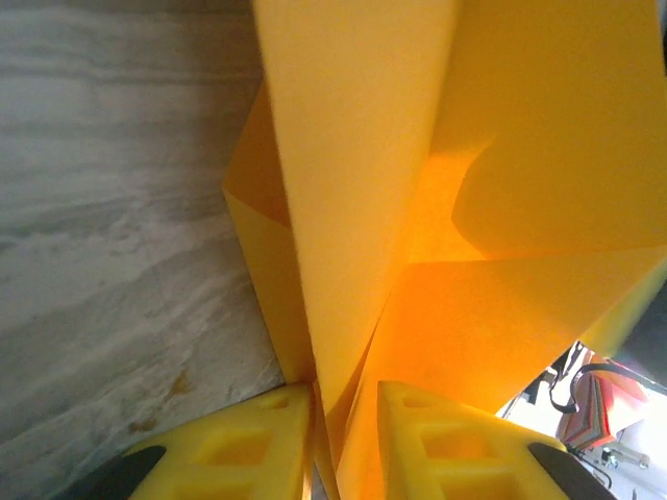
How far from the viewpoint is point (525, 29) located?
7.8 cm

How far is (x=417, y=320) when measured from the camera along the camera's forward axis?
10.5cm

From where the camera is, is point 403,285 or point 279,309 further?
point 403,285

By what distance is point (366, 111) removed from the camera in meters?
0.064

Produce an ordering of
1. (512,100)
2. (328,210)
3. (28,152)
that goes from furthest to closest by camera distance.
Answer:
1. (512,100)
2. (328,210)
3. (28,152)

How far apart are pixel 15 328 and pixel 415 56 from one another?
0.071 metres

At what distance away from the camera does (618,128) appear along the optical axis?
80 millimetres

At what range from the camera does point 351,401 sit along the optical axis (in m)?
0.092

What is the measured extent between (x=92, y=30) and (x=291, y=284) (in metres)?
0.045

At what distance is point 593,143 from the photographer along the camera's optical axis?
8.2 cm

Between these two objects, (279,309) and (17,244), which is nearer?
(17,244)

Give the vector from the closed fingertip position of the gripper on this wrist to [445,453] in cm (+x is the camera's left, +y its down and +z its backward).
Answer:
(-1.8, 0.1, 2.1)

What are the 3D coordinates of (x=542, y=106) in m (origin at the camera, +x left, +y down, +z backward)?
(-0.042, -0.030, -0.083)

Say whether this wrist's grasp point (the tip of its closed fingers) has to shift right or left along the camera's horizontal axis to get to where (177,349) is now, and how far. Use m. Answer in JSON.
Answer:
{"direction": "left", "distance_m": 0.027}

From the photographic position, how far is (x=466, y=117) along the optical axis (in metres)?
0.088

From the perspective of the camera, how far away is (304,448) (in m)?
0.069

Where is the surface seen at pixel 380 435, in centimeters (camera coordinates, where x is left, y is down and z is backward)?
(-0.8, 3.7, -8.1)

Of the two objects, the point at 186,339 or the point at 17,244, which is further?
the point at 186,339

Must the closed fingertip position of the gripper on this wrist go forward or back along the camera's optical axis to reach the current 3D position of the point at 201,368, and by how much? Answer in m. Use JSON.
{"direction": "back", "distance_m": 0.023}

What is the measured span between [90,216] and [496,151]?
7.9 centimetres

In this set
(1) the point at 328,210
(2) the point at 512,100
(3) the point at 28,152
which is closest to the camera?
(3) the point at 28,152

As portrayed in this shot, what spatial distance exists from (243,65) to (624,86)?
72 mm

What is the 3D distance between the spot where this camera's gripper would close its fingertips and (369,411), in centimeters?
1.3

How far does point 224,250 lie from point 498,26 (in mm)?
67

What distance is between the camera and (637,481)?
3.131 m

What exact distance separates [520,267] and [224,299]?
0.220 feet

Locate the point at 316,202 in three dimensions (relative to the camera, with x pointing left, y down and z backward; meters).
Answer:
(0.003, -0.007, -0.060)
